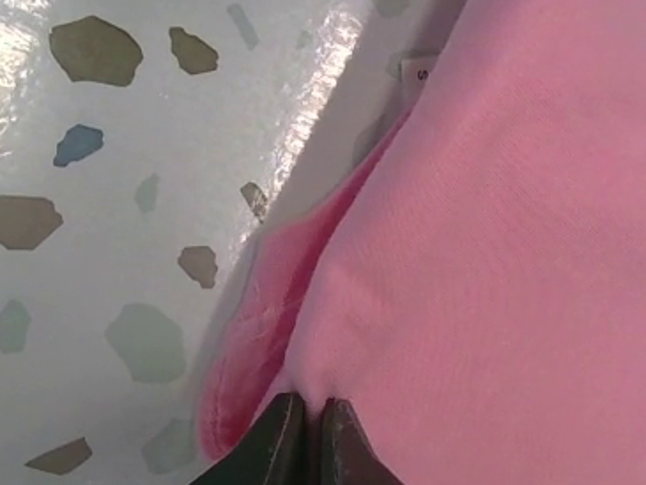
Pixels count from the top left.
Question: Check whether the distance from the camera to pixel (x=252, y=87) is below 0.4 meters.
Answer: yes

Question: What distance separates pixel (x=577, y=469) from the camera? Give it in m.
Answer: 0.189 meters

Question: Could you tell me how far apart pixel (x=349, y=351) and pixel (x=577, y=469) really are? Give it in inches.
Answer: 3.2 inches

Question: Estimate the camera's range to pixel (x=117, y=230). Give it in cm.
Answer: 15.8 centimeters

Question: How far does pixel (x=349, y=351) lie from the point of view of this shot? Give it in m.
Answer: 0.161 meters

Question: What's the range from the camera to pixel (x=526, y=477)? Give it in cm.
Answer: 18.4 centimeters

